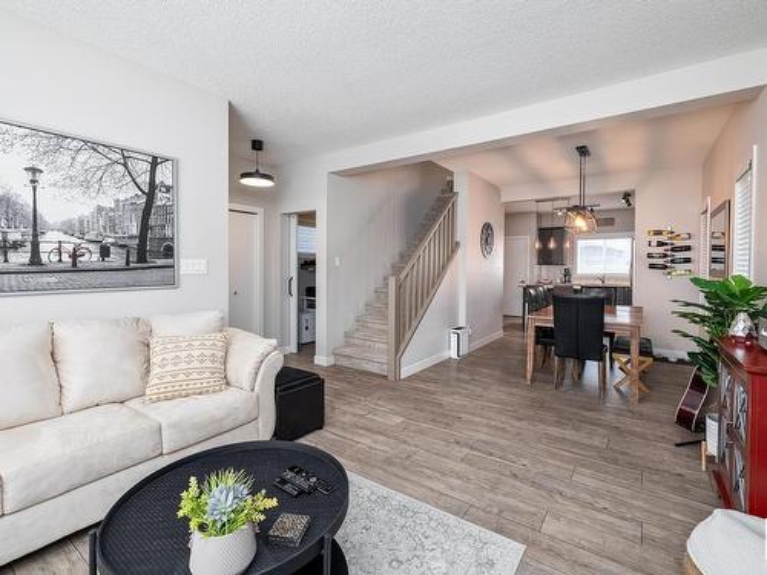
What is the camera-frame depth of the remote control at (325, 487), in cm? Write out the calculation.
Edge pixels: (314, 481), (333, 491)
Real span parallel to the image plane ≈ 8.5 cm
Apparent span = √((333 - 314)² + (491 - 481)²) = 21 px
Focal length ≈ 380 px
Depth = focal length × real span / apparent span = 380 × 8.5 / 21 = 153.8 cm
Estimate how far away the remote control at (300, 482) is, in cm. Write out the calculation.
Edge pixels: (278, 481), (317, 481)
Real span parallel to the image plane ≈ 15.6 cm
Apparent span = 317 - 278 = 39 px
Depth = focal length × real span / apparent span = 380 × 15.6 / 39 = 152.0 cm
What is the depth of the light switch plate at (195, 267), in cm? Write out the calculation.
Edge pixels: (179, 266), (208, 266)
Real span parallel to the image plane ≈ 23.8 cm
Apparent span = 208 - 179 = 29 px
Depth = focal length × real span / apparent span = 380 × 23.8 / 29 = 311.9 cm
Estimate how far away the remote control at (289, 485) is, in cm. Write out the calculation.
Edge pixels: (275, 479), (299, 495)
Real span parallel to the image plane ≈ 11.3 cm
Apparent span = √((299 - 275)² + (495 - 479)²) = 29 px
Depth = focal length × real span / apparent span = 380 × 11.3 / 29 = 148.1 cm
